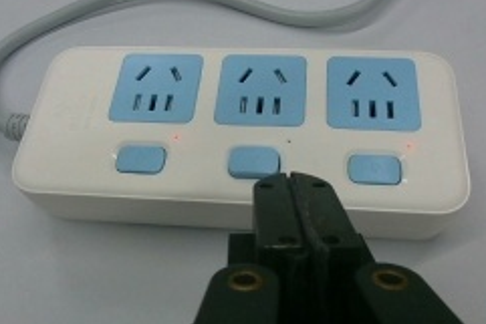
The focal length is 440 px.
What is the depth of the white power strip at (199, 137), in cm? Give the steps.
True size ≈ 16.2 cm
Edges: (28, 132), (463, 147)
Apparent size = √((463 - 28)² + (147 - 132)²) = 435 px
Distance from the camera = focal length · true size / apparent size = 440 · 16.2 / 435 = 16.4 cm
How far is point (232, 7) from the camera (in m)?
0.23
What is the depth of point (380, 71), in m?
0.17
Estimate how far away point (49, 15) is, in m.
0.23
